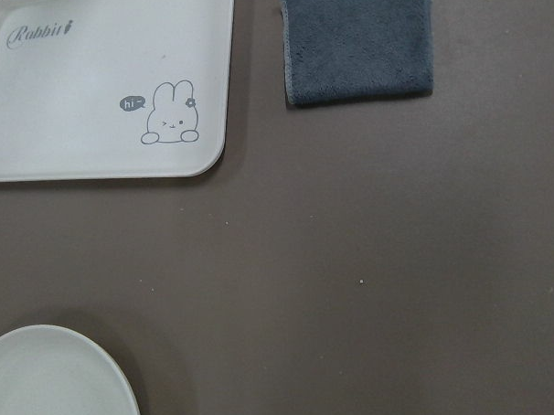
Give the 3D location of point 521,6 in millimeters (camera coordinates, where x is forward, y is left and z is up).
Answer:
(342, -199, 163)

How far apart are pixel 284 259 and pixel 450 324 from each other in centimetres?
13.4

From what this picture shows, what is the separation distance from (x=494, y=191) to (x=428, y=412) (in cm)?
16.9

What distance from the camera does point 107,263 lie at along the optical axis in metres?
0.391

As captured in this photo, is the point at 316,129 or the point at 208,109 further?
the point at 208,109

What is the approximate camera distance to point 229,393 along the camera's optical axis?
13.40 inches

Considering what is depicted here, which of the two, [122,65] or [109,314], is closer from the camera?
[109,314]

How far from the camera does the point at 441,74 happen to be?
348mm

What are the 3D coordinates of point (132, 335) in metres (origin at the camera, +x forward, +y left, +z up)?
(0.371, 0.127, -0.113)

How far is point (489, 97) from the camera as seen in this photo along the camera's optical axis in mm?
335

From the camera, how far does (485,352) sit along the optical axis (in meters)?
0.301

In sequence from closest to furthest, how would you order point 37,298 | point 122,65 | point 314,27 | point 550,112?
point 550,112, point 314,27, point 37,298, point 122,65

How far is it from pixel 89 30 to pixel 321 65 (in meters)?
0.264

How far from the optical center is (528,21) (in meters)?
0.339

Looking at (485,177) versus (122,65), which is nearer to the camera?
(485,177)

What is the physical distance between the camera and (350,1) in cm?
37.1

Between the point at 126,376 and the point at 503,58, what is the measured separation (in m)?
0.410

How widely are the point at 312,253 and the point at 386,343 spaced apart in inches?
3.46

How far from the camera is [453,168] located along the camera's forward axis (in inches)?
13.03

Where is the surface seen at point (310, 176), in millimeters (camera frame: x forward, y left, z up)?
(359, -28, 26)

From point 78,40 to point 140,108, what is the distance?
0.395ft

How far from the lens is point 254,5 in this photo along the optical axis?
40.6 centimetres

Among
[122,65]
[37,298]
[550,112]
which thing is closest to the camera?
[550,112]
